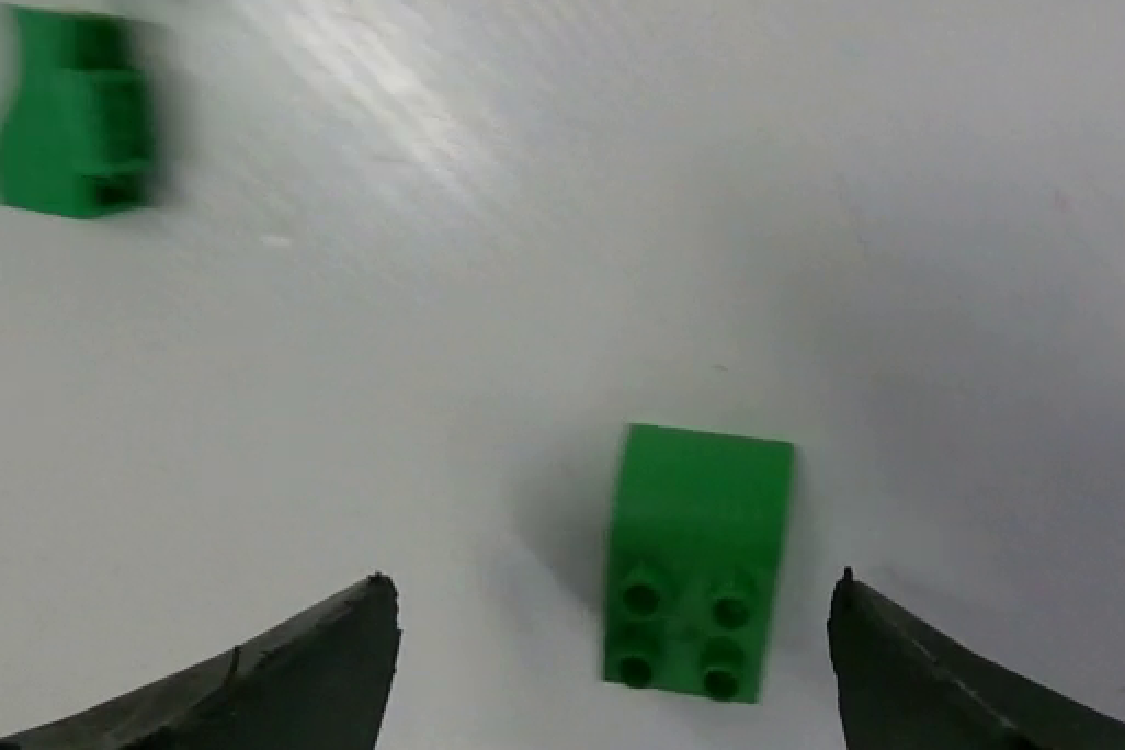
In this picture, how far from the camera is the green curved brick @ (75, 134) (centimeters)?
~13.8 cm
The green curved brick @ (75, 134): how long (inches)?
~1.2 in
